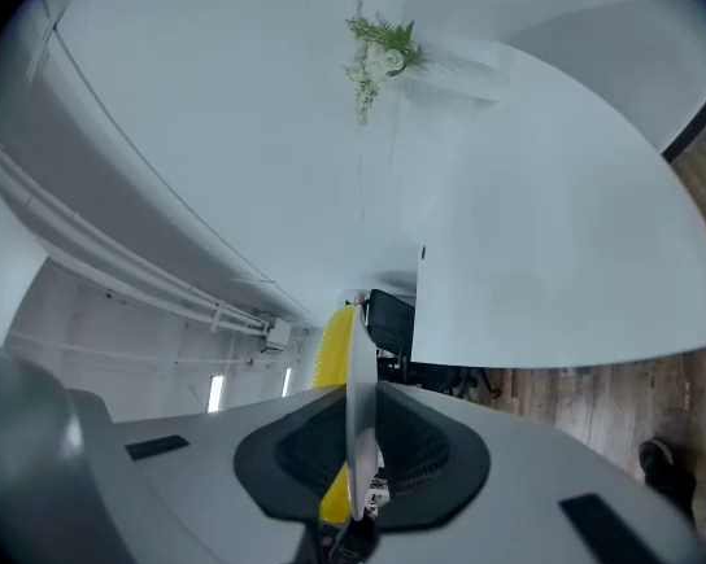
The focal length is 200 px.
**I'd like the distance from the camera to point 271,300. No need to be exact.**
Approximately 2.8 m.

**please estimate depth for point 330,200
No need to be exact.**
0.8 m, roughly.

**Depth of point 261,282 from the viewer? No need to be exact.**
The camera is 2.1 m from point 261,282.

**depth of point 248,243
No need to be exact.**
1.3 m.

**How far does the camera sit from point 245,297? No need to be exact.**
About 2.9 m from the camera.

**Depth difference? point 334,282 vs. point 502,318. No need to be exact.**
1.5 m behind.

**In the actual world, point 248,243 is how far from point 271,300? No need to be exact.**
I get 1.7 m.

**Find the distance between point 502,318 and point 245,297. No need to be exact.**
~3.3 m

